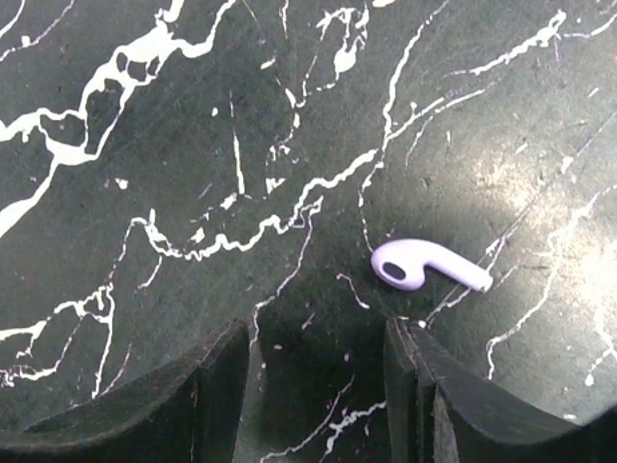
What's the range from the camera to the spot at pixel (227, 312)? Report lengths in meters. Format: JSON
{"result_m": 0.166}
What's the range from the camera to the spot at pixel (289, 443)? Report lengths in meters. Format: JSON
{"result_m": 0.160}
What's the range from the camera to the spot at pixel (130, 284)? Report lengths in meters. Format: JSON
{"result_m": 0.177}
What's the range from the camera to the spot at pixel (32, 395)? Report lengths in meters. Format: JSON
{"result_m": 0.188}
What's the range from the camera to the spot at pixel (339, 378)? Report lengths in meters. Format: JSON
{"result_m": 0.156}
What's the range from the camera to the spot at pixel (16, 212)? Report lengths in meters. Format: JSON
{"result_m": 0.190}
